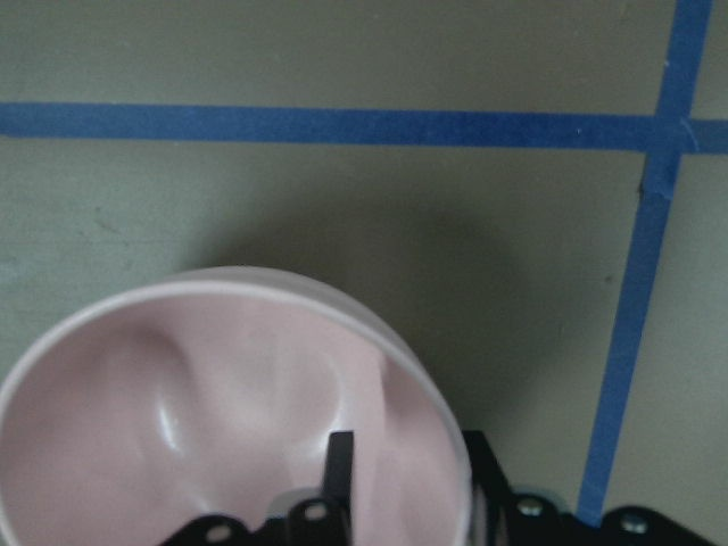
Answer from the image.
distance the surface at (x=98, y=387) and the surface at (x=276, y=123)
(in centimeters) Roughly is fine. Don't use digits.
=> nine centimetres
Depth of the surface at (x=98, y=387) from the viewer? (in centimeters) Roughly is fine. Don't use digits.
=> fifteen centimetres
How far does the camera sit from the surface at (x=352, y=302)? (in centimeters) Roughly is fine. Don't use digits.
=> sixteen centimetres
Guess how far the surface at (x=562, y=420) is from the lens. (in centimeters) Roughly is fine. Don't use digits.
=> eighteen centimetres
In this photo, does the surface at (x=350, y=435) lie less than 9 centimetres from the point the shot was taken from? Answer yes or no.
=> no
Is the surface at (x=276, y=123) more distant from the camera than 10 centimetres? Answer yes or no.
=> yes
